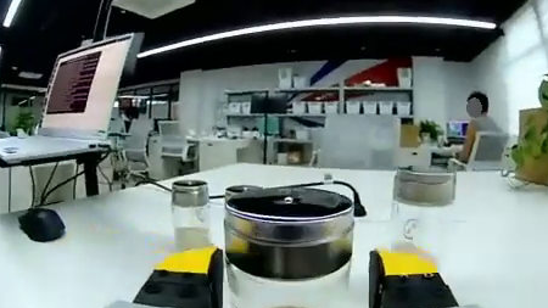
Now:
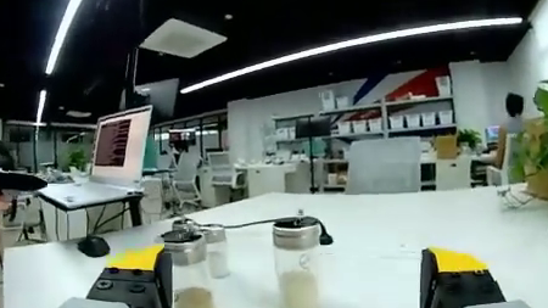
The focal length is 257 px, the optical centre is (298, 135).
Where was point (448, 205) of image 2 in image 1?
hidden
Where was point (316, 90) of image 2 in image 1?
[273, 67]
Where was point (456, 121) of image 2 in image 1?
[413, 112]
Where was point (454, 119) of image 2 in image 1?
[412, 111]
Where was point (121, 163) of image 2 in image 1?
[81, 109]
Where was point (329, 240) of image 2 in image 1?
[362, 211]
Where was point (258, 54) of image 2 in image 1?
[224, 22]
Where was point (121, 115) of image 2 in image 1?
[88, 48]
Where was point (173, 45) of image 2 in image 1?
[138, 2]
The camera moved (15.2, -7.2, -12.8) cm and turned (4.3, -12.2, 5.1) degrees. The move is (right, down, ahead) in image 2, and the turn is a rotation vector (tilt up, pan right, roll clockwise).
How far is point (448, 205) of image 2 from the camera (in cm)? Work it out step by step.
Same point in image 1: hidden, so can't triangulate
Estimated depth ≈ 69.8 cm
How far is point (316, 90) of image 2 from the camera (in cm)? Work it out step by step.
Same point in image 1: (273, 67)
Lens distortion: small
Corrected for the turn = (273, 67) rotated by (-4.3, 12.2, -5.1) degrees = (323, 87)
Disparity in x = 323 - 316 = 7 px, too small to triangulate
Estimated depth ≈ 576.0 cm
